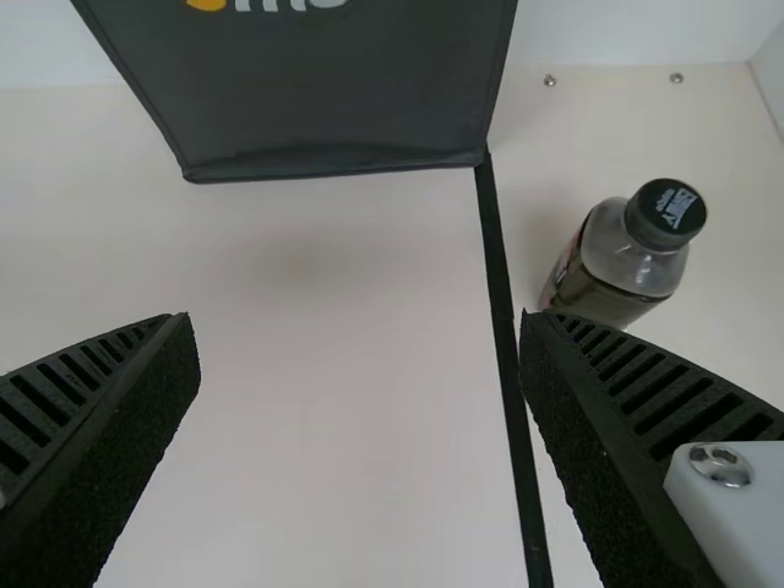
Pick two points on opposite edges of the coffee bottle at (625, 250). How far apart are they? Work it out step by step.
Real size ≈ 6.7 cm
Edges: (579, 231), (683, 274)
Size in pixels = √((683 - 579)² + (274 - 231)²) = 113 px
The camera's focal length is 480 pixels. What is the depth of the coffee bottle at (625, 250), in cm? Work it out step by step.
Distance from the camera = focal length × real size / size in pixels = 480 × 6.7 / 113 = 28.5 cm
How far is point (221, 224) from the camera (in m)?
0.451
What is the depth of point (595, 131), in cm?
49.2
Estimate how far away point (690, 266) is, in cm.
43.1
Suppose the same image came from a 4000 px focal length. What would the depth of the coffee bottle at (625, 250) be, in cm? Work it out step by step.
Distance from the camera = focal length × real size / size in pixels = 4000 × 6.7 / 113 = 237.2 cm
